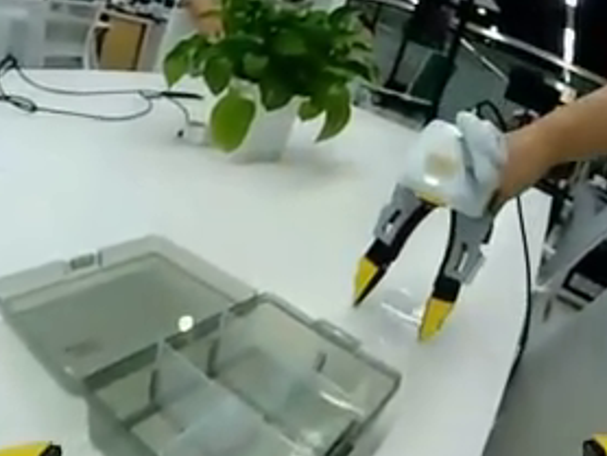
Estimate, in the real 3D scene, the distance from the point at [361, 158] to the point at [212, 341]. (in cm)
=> I'd say 81.9 cm.
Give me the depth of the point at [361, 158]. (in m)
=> Roughly 1.052 m from the viewpoint.
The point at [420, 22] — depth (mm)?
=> Approximately 2076 mm.
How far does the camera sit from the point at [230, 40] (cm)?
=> Maybe 67.9 cm.
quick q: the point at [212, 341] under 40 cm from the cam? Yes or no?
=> yes
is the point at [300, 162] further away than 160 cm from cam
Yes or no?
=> no
